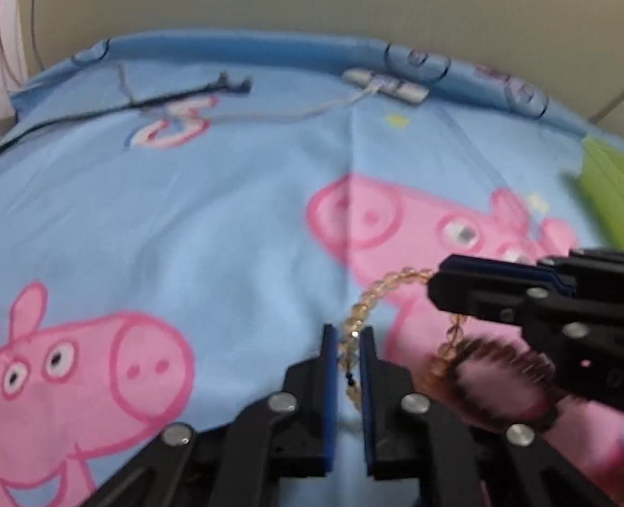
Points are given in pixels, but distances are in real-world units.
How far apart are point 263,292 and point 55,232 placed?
0.149m

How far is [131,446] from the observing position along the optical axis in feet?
0.353

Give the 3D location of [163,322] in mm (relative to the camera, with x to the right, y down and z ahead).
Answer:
(-72, 32, 149)

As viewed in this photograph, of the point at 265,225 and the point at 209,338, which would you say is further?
the point at 265,225

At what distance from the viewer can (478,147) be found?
298 millimetres

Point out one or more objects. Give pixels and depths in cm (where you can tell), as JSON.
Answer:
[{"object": "black cable", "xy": [208, 90]}, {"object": "blue cartoon bedsheet", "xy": [175, 218], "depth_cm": 19.2}, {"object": "amber bead bracelet", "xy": [384, 291]}]

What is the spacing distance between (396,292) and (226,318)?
0.088 m

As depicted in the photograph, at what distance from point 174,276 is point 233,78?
0.265 m

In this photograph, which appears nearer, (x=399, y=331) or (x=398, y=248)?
(x=399, y=331)

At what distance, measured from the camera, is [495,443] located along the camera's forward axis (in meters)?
0.062

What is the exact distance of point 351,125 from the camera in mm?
283

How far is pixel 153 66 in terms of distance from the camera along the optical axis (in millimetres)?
345

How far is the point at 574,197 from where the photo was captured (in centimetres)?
27.2

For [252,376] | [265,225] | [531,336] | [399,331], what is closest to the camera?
[531,336]

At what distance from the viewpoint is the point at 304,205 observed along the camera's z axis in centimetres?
21.0

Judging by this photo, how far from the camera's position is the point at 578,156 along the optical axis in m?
0.340

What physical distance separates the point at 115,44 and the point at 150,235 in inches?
14.58

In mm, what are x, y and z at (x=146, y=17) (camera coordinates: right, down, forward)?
(-230, -313, 331)
